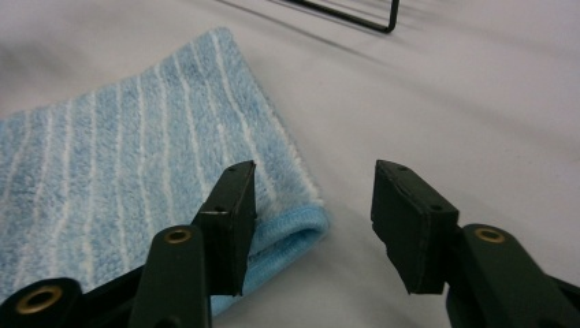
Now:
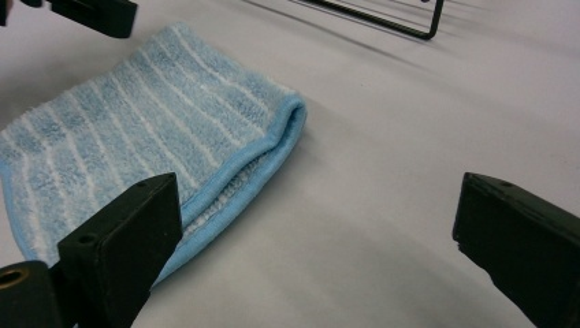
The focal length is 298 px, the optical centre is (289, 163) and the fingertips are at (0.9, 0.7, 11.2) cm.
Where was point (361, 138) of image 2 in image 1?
[321, 139]
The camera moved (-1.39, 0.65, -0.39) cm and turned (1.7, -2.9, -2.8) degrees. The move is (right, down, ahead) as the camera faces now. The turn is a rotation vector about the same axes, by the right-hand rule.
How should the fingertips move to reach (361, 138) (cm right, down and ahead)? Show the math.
Match in image 1: (321, 139)
Lens distortion: small
With the camera's turn undone = (321, 139) rotated by (-1.7, 2.9, 2.8) degrees = (337, 150)
Parallax in x = 337 − 361 = -24 px
Pixels from centre = 337 − 289 = 48 px
Depth = (focal length × move right − pixels from centre × move ahead) / parallax = (298 × (-1.39) − 48 × (-0.39)) / (-24) = (-414.22 − (-18.72)) / (-24) = -395.5 / (-24) = 16.5 cm
Right of the camera = (x − centre x) × depth / focal length = (361 − 289) × 16.5 / 298 = 4.0 cm
Down from the camera = (y − centre y) × depth / focal length = (138 − 163) × 16.5 / 298 = -1.4 cm
Offset = (right, down, depth) − fingertips = (4.0, -1.4, 16.5) − (0.9, 0.7, 11.2) = (3.1, -2.1, 5.3) cm
Would closing now pinch that exact spot? no
